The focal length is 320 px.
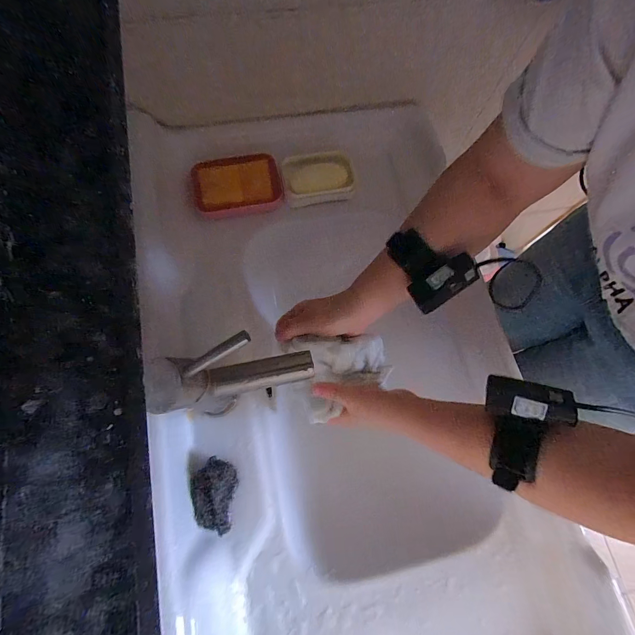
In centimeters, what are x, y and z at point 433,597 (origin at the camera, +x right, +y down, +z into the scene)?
(13.7, 33.1, 37.6)

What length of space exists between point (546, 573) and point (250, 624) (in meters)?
0.353

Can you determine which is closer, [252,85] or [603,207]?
[603,207]

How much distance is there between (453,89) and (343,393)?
1.794ft

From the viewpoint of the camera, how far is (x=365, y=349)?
15.76 inches

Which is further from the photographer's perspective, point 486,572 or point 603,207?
point 486,572

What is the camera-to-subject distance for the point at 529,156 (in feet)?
0.893

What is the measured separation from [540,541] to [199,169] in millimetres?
682

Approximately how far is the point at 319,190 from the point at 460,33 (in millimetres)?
299

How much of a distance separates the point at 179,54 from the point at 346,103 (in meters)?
0.253

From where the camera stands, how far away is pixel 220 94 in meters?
0.471

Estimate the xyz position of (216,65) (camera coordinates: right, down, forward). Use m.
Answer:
(-0.137, -0.340, 0.431)

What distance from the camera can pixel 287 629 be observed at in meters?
0.357

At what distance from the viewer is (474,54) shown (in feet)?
1.650

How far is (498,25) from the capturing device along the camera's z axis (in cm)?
47.1

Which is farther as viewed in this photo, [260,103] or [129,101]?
[260,103]

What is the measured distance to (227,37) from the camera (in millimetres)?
404

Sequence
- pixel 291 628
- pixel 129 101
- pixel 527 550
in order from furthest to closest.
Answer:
pixel 129 101 → pixel 527 550 → pixel 291 628

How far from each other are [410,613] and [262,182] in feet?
1.949

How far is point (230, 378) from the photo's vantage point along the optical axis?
0.313 meters

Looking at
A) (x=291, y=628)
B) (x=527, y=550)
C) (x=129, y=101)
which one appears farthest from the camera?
(x=129, y=101)

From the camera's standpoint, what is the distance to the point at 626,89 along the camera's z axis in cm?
19.3

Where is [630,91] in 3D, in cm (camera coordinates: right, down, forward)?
(18.8, -13.6, 19.1)
